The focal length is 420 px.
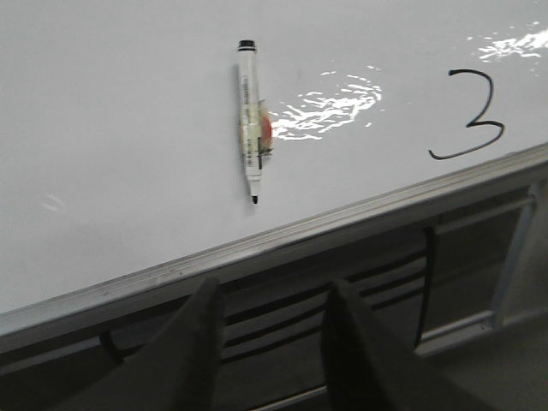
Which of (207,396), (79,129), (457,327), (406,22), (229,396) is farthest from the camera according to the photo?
(457,327)

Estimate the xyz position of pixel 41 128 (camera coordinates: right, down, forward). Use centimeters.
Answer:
(-19.5, -5.0, 35.6)

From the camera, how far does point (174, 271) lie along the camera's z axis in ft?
1.240

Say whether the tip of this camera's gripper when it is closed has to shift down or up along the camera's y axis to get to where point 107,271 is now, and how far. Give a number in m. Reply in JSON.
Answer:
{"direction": "down", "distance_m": 0.039}

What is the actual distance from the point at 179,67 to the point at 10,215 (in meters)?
0.190

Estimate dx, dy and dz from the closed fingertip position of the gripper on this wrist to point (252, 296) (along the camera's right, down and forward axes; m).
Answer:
(-0.025, 0.090, 0.366)

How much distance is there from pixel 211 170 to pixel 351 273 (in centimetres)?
22.9

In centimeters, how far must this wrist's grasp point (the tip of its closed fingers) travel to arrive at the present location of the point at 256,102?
26.6

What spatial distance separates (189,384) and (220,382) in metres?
0.559

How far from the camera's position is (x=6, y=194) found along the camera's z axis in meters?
0.358

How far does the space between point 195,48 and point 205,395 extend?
0.325 m

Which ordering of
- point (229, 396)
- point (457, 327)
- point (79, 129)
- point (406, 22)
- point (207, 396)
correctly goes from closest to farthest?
1. point (207, 396)
2. point (79, 129)
3. point (406, 22)
4. point (229, 396)
5. point (457, 327)

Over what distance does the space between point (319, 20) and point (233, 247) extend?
21.7 cm

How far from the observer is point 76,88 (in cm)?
35.6

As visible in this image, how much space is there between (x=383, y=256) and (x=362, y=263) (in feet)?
0.086

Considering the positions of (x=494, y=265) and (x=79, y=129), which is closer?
(x=79, y=129)

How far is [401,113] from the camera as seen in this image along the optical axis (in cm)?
39.3

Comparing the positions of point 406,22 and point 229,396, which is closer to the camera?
point 406,22

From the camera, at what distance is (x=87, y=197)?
14.39 inches

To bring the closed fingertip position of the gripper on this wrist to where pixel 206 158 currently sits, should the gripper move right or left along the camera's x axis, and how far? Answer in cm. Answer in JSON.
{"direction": "left", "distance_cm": 6.0}

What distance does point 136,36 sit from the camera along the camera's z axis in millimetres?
357

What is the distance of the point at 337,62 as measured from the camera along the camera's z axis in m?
0.381

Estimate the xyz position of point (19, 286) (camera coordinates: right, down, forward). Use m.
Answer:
(-0.219, 0.084, 0.366)

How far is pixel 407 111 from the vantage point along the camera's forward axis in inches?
15.49

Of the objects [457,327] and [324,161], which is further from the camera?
[457,327]

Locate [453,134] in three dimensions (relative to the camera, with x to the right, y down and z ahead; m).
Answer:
(0.169, -0.051, 0.402)

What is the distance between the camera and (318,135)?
38.5 cm
